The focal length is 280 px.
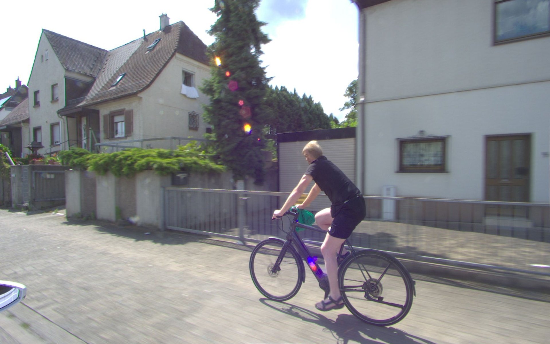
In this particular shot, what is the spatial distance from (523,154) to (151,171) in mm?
8993

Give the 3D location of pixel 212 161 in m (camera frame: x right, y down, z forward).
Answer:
(-2.04, -0.48, 9.12)

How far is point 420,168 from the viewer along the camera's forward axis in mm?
7838

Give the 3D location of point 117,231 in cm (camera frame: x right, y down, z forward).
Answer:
(-381, 126, 677)

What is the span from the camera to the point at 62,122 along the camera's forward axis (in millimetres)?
19071

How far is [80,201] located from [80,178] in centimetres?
70

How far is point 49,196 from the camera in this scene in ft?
37.5

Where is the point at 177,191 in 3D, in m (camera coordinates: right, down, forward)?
(-2.44, 0.34, 7.01)

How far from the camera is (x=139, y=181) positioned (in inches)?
284

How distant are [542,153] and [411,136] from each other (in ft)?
8.97

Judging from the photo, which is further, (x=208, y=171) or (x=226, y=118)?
(x=226, y=118)

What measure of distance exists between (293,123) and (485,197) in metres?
12.7

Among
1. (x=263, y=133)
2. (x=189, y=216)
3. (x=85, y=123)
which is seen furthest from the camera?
(x=85, y=123)

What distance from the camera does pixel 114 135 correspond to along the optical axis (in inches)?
629

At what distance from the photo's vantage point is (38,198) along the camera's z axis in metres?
11.0

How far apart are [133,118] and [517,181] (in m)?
15.8

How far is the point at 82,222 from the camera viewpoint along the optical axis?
8039 mm

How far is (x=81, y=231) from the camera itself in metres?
6.88

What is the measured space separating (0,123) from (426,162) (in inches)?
1413

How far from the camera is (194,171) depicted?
24.7ft

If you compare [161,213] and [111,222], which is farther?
[111,222]

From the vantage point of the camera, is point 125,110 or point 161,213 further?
point 125,110

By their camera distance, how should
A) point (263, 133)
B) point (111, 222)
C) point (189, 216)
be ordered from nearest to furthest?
point (189, 216), point (111, 222), point (263, 133)
